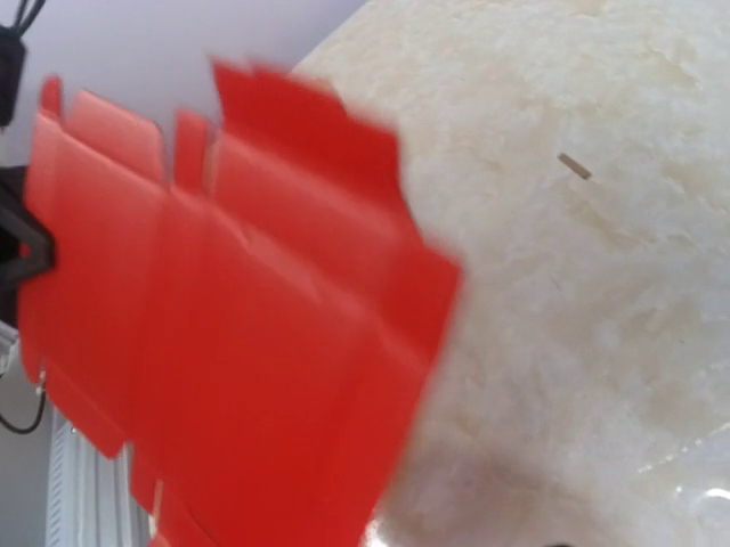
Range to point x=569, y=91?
379 millimeters from the camera.
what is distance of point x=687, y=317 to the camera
Looks like 249 millimeters.
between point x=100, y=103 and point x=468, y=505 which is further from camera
Point x=468, y=505 is more distant.
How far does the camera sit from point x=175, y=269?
Around 198 millimeters.
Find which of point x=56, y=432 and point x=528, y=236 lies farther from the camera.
Point x=56, y=432.
